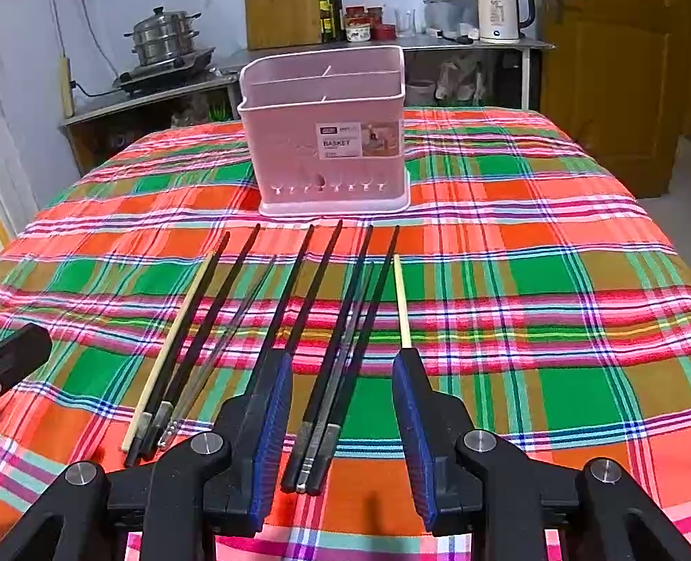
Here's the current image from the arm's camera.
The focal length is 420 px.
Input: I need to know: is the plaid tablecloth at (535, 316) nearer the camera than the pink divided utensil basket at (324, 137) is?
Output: yes
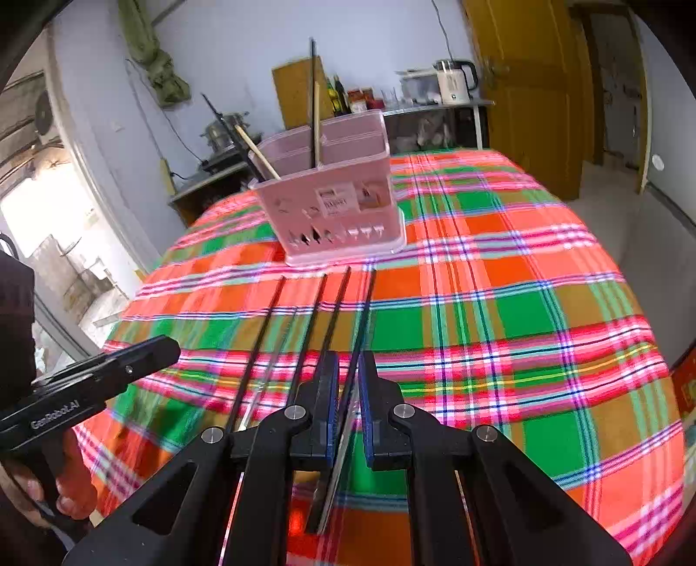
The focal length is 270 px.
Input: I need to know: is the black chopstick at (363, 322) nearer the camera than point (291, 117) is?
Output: yes
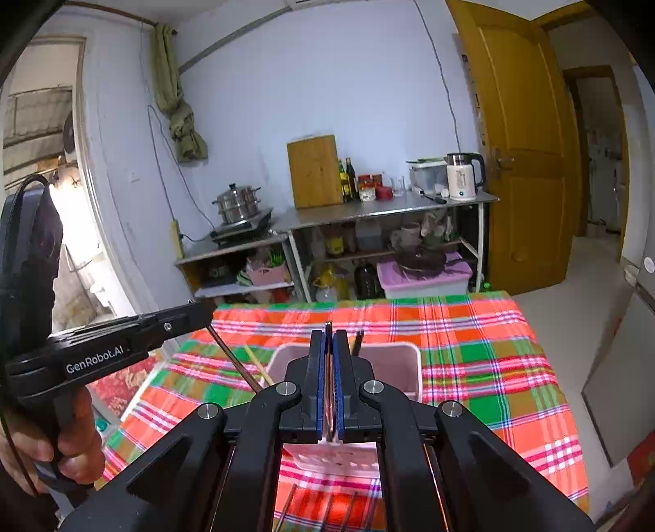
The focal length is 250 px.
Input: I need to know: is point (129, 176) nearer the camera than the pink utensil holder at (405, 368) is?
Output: no
